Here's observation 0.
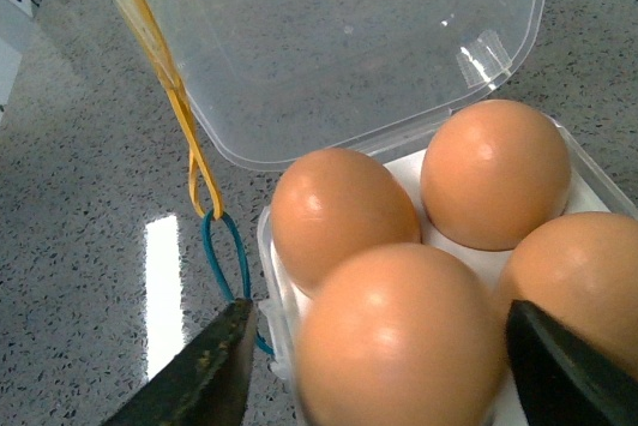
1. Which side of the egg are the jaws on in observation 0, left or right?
left
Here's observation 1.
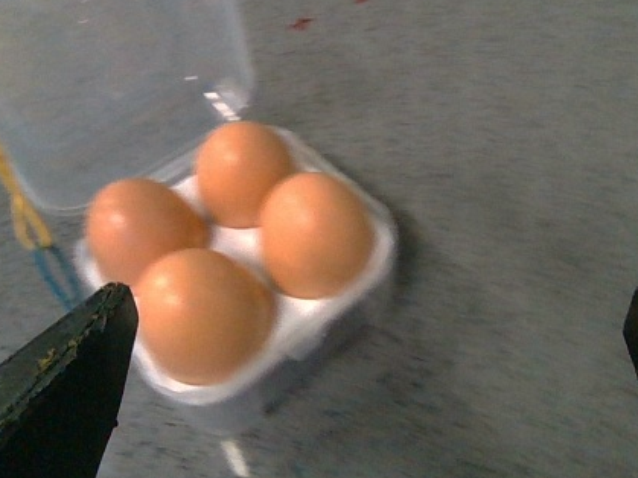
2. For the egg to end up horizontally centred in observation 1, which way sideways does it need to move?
right
